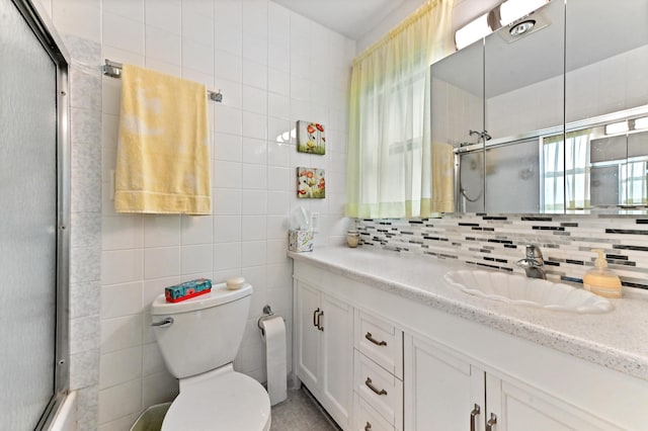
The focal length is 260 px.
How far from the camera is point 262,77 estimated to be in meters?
1.61

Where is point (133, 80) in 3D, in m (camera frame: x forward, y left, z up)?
(1.18, 0.87, 0.62)

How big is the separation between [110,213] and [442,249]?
168 centimetres

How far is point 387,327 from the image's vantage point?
3.36 ft

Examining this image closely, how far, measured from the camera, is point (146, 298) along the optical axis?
1274 mm

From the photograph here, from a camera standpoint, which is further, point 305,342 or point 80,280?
point 305,342

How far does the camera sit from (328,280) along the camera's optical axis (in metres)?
1.37

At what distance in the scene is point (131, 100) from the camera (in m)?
1.16

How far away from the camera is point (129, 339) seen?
1241mm

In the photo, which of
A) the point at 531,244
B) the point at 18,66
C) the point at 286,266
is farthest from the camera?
the point at 286,266

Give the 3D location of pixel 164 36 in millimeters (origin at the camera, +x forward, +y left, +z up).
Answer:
(1328, 822, 921)

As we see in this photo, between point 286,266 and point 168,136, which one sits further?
point 286,266

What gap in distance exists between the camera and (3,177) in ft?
2.50

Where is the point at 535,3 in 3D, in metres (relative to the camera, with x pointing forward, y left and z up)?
(1.05, -0.86, 0.86)

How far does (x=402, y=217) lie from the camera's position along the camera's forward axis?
1594mm

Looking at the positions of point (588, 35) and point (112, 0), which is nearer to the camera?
point (588, 35)

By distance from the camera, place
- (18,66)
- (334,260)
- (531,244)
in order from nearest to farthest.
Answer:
1. (18,66)
2. (531,244)
3. (334,260)

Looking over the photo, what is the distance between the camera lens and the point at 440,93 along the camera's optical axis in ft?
4.56

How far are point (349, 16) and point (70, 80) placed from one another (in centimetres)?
162

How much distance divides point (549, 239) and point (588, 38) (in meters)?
0.74

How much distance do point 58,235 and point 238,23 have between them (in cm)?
144

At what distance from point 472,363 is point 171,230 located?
55.4 inches

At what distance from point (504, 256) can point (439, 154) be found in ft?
1.96
